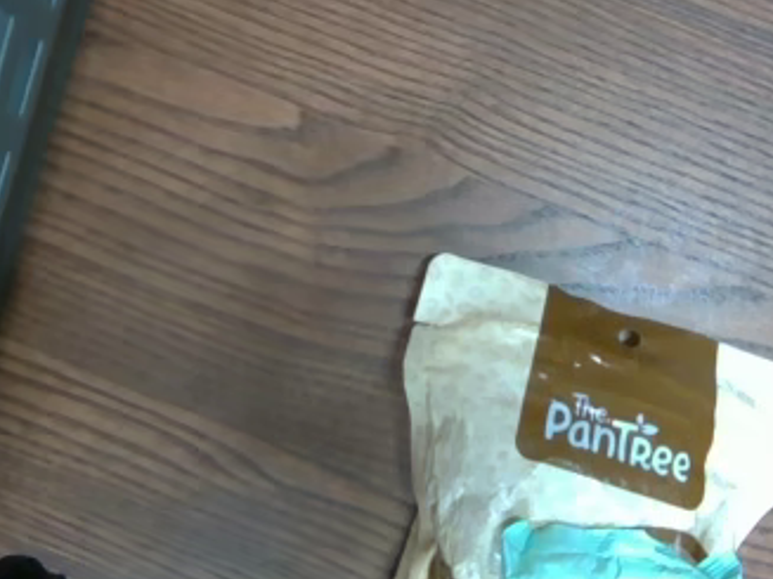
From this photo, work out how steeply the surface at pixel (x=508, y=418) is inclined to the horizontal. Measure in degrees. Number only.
24
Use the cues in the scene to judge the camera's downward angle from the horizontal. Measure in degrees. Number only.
86
